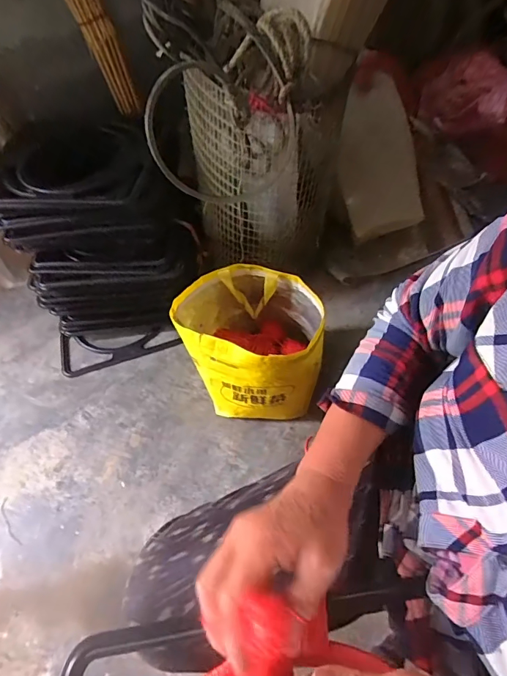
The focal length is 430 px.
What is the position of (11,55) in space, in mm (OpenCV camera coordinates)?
(-542, -632, 952)

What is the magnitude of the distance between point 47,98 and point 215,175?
55.0cm

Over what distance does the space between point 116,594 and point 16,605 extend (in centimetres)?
18.2

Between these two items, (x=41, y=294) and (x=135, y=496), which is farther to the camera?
(x=41, y=294)

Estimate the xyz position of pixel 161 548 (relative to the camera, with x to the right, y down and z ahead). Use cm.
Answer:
(-10.0, 22.8, 46.2)

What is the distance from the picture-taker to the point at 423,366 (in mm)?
411

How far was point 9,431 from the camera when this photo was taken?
94.5cm

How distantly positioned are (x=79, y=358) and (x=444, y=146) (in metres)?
1.144

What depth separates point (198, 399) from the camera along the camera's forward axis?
946 mm

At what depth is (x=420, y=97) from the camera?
121.6 cm

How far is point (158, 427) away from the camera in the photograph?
923mm

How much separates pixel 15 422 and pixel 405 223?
98.4 cm

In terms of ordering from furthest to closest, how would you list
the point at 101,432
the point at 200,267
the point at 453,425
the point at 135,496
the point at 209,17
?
the point at 200,267, the point at 101,432, the point at 135,496, the point at 209,17, the point at 453,425

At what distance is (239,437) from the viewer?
0.886 m

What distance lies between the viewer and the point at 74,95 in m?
1.044

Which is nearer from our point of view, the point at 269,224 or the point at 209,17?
the point at 209,17

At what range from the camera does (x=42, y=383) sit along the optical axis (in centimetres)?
100.2

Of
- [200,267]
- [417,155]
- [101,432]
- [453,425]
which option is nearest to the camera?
[453,425]

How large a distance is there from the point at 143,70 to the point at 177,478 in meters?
0.997

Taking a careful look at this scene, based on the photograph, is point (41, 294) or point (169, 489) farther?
point (41, 294)

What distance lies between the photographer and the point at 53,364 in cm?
102.2

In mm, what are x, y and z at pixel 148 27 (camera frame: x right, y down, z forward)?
(-156, -461, 633)

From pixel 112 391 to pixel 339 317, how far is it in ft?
1.806
